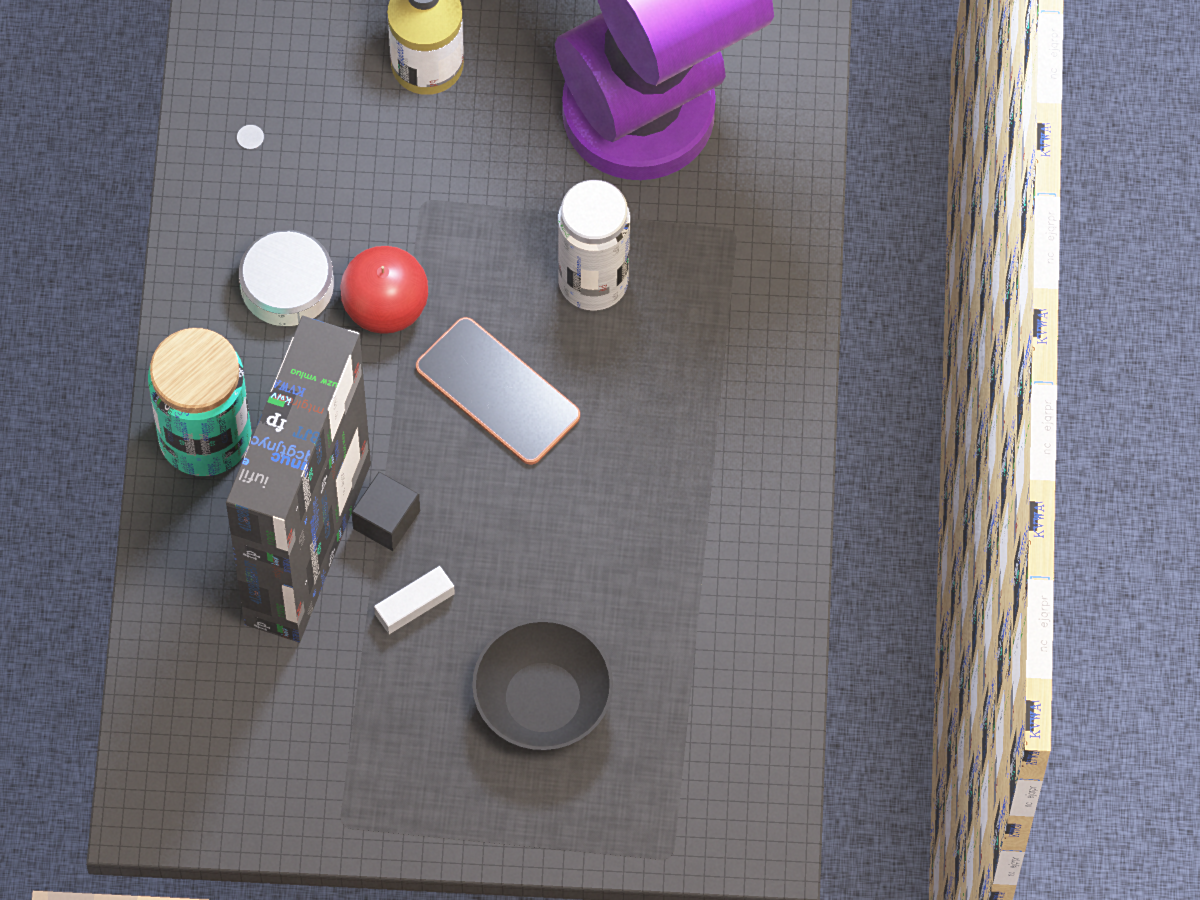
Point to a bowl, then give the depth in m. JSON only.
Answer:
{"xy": [542, 684], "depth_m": 4.468}

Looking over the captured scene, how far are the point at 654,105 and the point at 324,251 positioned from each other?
0.328 metres

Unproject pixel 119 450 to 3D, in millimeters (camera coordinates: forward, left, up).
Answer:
(5479, 519, -1)

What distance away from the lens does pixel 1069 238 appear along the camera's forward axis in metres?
5.590

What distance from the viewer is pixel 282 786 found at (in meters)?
4.433

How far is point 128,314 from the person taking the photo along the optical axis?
5.545 m

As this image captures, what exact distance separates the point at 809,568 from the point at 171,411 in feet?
1.919

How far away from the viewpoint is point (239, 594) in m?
4.506

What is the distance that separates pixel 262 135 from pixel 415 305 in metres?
0.250

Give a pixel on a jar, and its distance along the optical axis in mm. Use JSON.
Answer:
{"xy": [593, 245], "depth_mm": 4499}

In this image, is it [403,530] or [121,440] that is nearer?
[403,530]

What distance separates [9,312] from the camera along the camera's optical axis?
5.545 m

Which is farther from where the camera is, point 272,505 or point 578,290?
point 578,290

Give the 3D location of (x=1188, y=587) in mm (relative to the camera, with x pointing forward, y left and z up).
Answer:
(5423, -630, -147)

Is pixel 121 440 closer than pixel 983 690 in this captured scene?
No

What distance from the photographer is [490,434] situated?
4.568 meters

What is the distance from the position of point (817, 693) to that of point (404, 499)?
15.92 inches

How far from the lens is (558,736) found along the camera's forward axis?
4441 mm

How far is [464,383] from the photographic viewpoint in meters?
4.581
